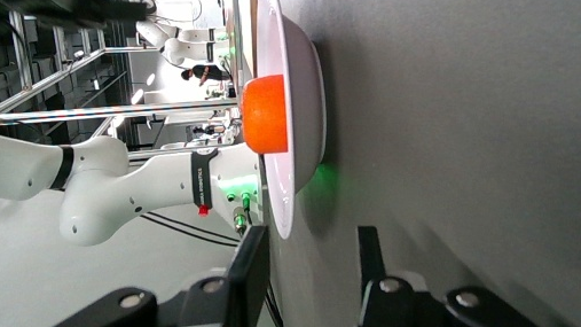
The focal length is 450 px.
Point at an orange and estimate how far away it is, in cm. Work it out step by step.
Position in the image: (265, 114)
Edge pixels: (261, 76), (266, 153)
Size in the image = sqrt((266 - 261)**2 + (153 - 76)**2) = 77 px
Real size ~ 6.3 cm
Depth = focal length * real size / size in the image = 450 * 6.3 / 77 = 36.8 cm
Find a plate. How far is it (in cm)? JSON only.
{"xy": [292, 122], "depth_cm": 27.4}
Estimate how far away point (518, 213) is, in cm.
11.9
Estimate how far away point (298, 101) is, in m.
0.285
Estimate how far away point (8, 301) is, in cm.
87.7
